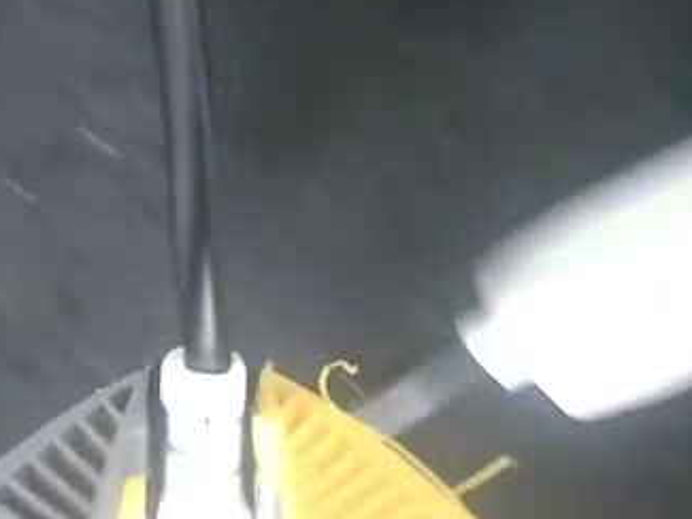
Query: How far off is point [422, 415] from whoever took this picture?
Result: 18.7 centimetres.
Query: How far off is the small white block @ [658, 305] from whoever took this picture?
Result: 15.9 centimetres.
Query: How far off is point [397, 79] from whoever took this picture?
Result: 14.7 centimetres.
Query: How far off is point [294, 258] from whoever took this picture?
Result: 16.3 centimetres.
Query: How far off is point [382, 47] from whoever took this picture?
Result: 14.4 centimetres.
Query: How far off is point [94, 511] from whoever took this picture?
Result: 10.0 centimetres.
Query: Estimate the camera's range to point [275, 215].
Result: 15.8 centimetres.
